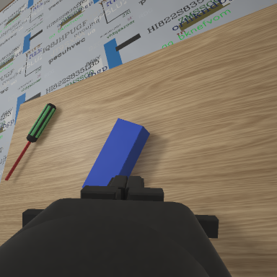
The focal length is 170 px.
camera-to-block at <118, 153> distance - 18.9 centimeters
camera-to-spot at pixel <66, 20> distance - 40.2 centimeters
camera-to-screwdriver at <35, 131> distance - 27.9 centimeters
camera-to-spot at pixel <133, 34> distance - 28.6 centimeters
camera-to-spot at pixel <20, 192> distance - 26.1 centimeters
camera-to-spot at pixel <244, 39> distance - 20.2 centimeters
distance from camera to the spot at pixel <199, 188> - 16.6 centimeters
